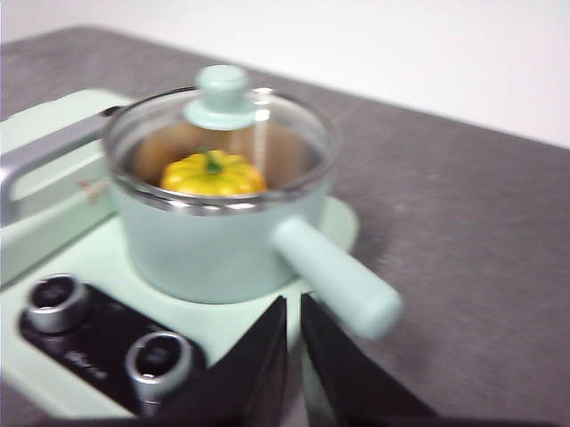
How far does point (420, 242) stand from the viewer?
42.6 centimetres

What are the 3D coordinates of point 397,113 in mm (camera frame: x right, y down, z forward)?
(178, -167, 680)

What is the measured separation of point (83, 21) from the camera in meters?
0.95

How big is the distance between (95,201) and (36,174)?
46 mm

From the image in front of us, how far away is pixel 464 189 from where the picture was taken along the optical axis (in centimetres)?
51.3

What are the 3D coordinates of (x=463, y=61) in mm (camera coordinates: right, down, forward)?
(264, -232, 621)

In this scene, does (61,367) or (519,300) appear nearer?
(61,367)

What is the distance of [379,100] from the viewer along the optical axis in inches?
28.21

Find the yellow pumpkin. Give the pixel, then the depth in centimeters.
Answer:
[213,173], 31.0 centimeters

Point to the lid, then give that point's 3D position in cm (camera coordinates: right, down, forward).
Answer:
(220, 111), at (-4.6, -6.4, 25.7)

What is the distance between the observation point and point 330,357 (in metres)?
0.08

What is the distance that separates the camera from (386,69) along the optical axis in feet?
2.25

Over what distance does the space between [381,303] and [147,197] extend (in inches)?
5.55

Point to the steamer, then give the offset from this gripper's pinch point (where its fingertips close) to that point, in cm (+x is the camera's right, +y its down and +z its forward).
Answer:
(213, 240), offset (-4.8, -1.3, 11.6)

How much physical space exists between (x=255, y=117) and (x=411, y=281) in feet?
0.73

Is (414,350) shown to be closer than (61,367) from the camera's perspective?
No

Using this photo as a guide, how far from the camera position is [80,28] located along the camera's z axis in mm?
938

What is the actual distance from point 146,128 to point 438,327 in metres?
0.29

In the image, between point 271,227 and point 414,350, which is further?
point 414,350

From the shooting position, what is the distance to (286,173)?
33.0 cm

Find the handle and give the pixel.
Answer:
(337, 277)
